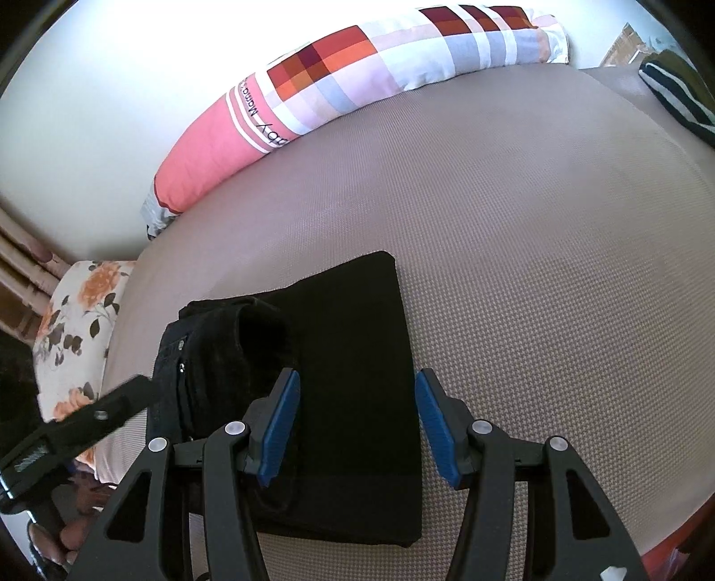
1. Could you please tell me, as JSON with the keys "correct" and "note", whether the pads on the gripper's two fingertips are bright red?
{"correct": false, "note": "The pads on the gripper's fingertips are blue, not bright red."}
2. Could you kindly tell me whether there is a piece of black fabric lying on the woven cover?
Yes, there is.
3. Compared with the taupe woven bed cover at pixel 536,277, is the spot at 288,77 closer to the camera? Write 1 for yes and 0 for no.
0
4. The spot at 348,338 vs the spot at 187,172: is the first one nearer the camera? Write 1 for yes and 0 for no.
1
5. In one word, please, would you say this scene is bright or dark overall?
Bright
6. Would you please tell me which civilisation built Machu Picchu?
The Inca
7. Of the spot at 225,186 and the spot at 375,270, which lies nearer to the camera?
The spot at 375,270
